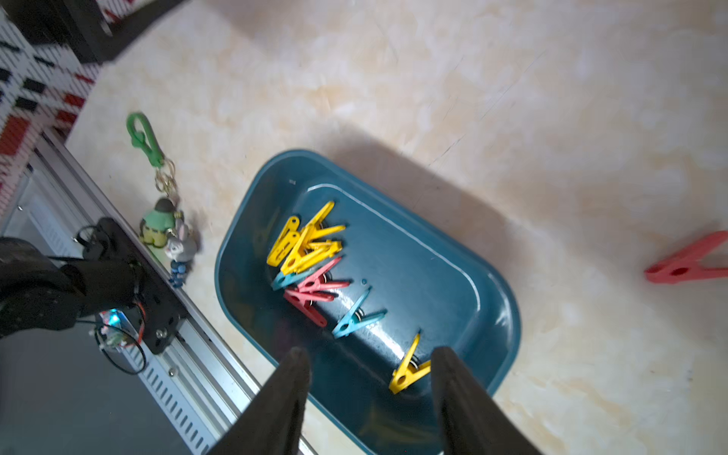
Which side of the fingers is the lone yellow clothespin at (408,370) on, and how far over, in centimeters? Just the number. Positive means right.

+3.9

Could you work out how far sideways the hand must move to line up with the clothespins at (313,256), in centimeters? Just the number. Positive means right.

-5.6

Tell me the along-axis distance from the gripper's tips to the lone yellow clothespin at (408,370). I need it in centimeters. Just the number.

9.6

Can you tell how far the clothespins at (313,256) is from the camera, in centimeters? Just the number.

26.6

